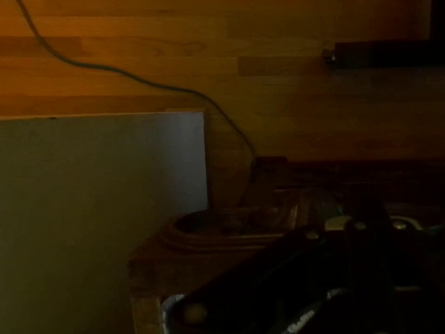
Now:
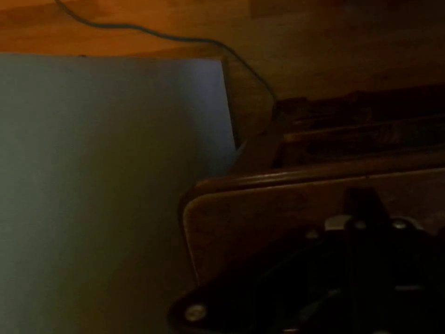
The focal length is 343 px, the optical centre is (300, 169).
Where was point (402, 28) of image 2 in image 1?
[385, 101]
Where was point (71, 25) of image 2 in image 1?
[48, 60]
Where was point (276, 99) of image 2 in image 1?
[255, 155]
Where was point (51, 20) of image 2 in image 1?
[27, 53]
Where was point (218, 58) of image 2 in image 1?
[201, 111]
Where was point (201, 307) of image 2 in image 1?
on the gripper
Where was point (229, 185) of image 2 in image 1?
hidden
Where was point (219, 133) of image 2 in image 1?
[193, 188]
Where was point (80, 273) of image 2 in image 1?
out of view
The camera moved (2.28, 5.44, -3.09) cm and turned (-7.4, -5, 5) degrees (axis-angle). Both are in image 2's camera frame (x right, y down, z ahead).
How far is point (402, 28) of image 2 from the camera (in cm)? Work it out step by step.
In image 1: (385, 101)
Lens distortion: small
With the camera's turn undone = (385, 101) rotated by (7.4, 5, -5) degrees = (413, 42)
Parallax in y = 42 - 28 = 14 px
Pixels from centre = 42 - 169 = -127 px
Depth = (focal length * move down - pixels from centre * move ahead) / parallax = (343 * 5.44 - (-127) * (-3.09)) / 14 = (1865.92 - 392.43) / 14 = 1473.49 / 14 = 105.2 cm
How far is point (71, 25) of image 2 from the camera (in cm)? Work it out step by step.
In image 1: (48, 60)
Lens distortion: small
With the camera's turn undone = (48, 60) rotated by (7.4, 5, -5) degrees = (71, 39)
Parallax in y = 39 - 25 = 14 px
Pixels from centre = 39 - 169 = -130 px
Depth = (focal length * move down - pixels from centre * move ahead) / parallax = (343 * 5.44 - (-130) * (-3.09)) / 14 = (1865.92 - 401.7) / 14 = 1464.22 / 14 = 104.6 cm
